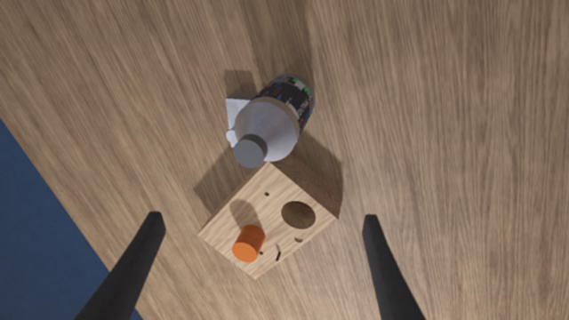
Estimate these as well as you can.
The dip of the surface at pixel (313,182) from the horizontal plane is 90°.
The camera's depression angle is 56°.
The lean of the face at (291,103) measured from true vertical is 0°.
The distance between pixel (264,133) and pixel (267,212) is 0.188 m.
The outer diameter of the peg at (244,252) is 0.039 m.
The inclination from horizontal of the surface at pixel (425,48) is 0°.
